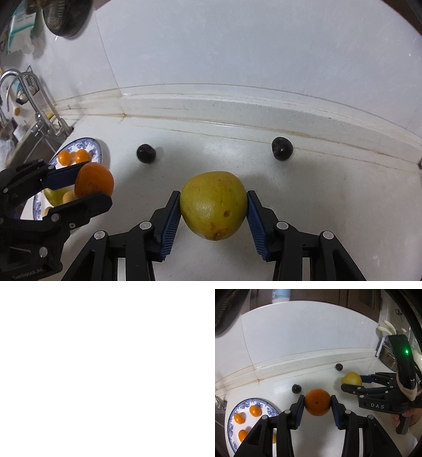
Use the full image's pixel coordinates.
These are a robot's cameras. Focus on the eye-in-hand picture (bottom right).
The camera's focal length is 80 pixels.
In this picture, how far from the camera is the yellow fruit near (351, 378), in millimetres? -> 166 mm
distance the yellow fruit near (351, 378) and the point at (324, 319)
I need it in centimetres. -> 20.9 cm
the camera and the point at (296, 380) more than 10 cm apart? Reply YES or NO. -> YES
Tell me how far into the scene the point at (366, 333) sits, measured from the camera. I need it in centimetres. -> 31.9 cm
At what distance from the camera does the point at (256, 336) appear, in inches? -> 6.3 in
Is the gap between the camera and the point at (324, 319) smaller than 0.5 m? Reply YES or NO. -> YES
